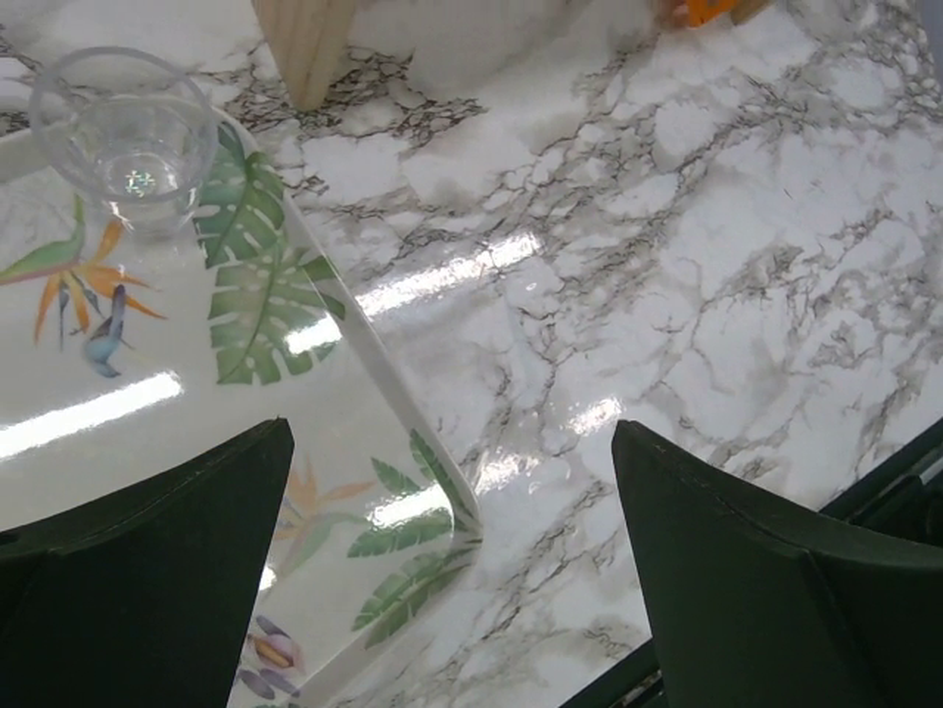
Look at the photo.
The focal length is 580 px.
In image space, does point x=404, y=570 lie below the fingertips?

yes

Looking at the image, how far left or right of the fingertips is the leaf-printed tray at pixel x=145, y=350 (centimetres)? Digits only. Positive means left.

15.6

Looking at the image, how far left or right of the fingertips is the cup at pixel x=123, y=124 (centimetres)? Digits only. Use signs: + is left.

16.9

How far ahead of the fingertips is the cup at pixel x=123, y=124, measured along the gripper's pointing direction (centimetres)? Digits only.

19.1

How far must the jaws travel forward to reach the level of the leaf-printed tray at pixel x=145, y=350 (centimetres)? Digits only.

10.3

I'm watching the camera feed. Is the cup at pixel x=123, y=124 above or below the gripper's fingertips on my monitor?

above

